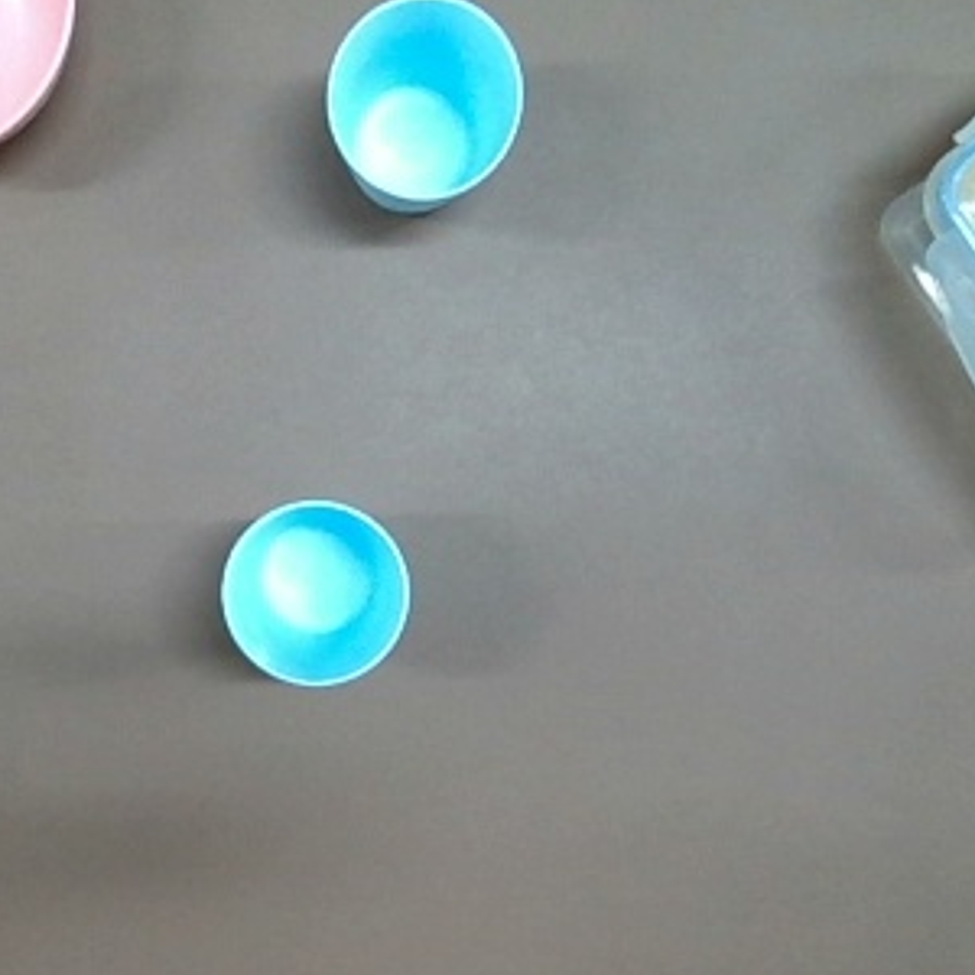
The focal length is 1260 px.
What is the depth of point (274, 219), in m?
0.568
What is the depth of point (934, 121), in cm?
55.4
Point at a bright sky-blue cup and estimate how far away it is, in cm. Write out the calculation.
Pixel: (420, 89)
Edge pixels: (335, 142), (515, 52)
Apparent size = sqrt((515 - 335)**2 + (142 - 52)**2) = 201 px
Real size ~ 8.1 cm
Depth = focal length * real size / apparent size = 1260 * 8.1 / 201 = 50.8 cm
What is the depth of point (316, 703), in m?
0.607
